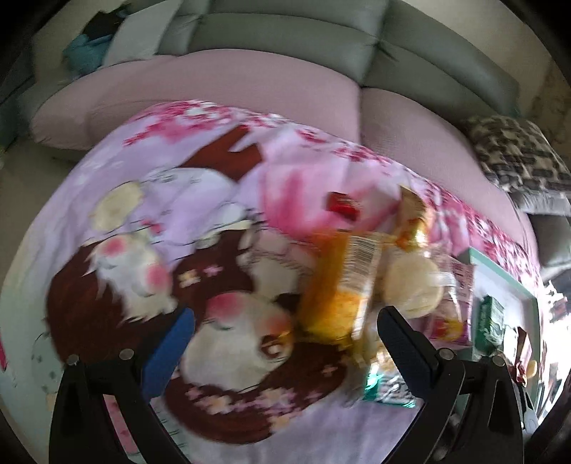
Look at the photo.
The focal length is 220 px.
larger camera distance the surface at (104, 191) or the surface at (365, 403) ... The surface at (104, 191)
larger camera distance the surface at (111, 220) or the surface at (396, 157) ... The surface at (396, 157)
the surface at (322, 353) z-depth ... 6.2 inches
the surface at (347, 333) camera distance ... 5.4 inches
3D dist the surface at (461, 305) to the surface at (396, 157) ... 11.7 inches
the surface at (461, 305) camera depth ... 6.1 inches
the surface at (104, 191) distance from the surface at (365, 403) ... 13.1 inches
